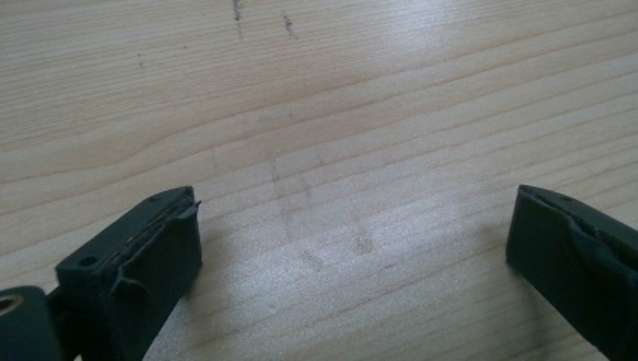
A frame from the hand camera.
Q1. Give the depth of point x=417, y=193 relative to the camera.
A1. 0.108 metres.

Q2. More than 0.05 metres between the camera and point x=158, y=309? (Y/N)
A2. Y.

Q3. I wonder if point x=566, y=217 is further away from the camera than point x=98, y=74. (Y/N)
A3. N.

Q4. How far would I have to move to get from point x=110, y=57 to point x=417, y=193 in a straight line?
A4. 0.134 metres.

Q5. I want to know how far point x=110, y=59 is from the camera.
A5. 0.135 metres.

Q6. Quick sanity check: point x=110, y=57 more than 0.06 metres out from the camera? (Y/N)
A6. Y.

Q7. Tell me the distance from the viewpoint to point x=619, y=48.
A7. 0.137 metres.

